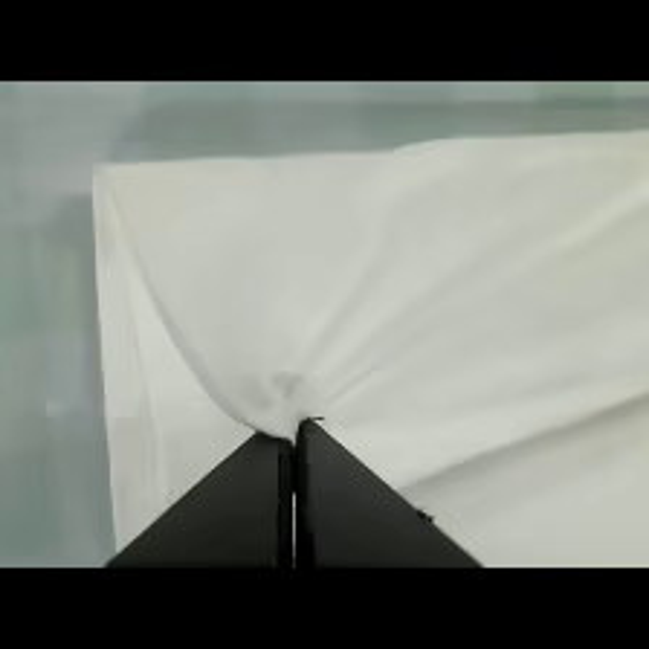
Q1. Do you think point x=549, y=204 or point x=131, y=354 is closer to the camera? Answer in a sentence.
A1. That's point x=131, y=354.

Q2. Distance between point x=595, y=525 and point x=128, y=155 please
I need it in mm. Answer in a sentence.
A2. My estimate is 262 millimeters.

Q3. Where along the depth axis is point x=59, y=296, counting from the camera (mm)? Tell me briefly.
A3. Roughly 233 millimeters from the viewpoint.

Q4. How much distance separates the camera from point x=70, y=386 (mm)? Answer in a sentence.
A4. It's roughly 239 millimeters from the lens.

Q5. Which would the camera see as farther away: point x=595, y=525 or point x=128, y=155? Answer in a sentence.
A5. It would be point x=595, y=525.

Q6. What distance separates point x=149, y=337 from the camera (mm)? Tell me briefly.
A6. Maybe 248 millimeters.

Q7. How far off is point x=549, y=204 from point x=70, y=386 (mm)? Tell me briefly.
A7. Close to 202 millimeters.

